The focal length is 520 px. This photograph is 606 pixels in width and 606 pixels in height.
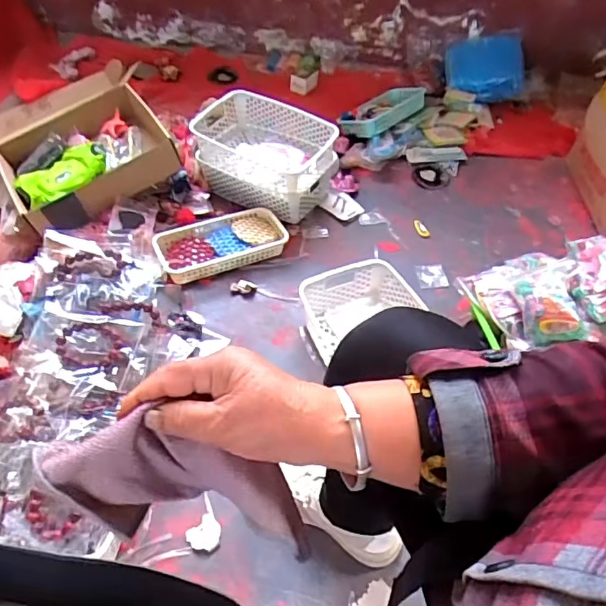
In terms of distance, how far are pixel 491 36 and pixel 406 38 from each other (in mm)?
256

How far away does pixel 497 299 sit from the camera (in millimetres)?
938

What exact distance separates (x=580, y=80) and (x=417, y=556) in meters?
1.635

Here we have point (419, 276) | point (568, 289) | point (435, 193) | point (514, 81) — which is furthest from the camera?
point (514, 81)

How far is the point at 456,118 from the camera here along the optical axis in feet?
4.957

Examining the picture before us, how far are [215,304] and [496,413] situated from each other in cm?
78.7

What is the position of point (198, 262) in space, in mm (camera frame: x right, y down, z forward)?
(-212, -82, 1057)

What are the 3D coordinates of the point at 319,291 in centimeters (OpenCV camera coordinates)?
(3.2, -2.1, 97.7)

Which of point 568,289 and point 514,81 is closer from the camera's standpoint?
point 568,289

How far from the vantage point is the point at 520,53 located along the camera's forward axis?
1.568 meters

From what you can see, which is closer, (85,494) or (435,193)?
(85,494)

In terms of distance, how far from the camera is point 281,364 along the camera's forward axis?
93.8 cm

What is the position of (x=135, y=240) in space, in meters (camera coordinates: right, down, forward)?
(-0.337, -0.125, 1.045)

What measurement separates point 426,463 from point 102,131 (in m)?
1.158

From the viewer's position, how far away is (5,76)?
4.760ft

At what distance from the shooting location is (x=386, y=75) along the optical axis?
171.8cm

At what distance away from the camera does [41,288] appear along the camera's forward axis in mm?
806

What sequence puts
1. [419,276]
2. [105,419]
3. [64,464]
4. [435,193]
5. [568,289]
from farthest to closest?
[435,193], [419,276], [568,289], [105,419], [64,464]

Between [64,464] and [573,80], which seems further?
[573,80]

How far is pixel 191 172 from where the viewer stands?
1.239 metres

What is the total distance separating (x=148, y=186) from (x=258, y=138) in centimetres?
31.9

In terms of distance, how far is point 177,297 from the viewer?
1.024 meters

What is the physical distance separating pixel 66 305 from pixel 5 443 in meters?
0.209
